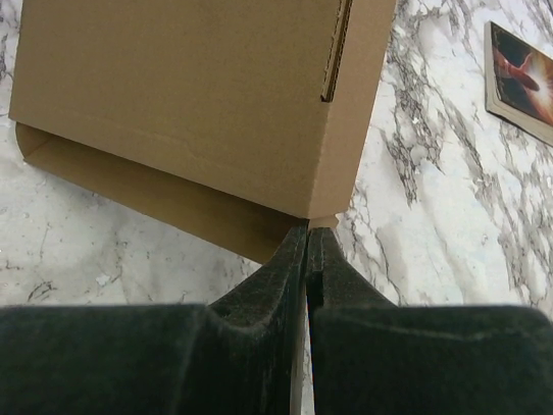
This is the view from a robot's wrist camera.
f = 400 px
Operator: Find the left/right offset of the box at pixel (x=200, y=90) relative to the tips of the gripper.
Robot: Left 4.4 centimetres.
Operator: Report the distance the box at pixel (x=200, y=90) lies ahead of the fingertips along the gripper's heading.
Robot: 5.1 centimetres.
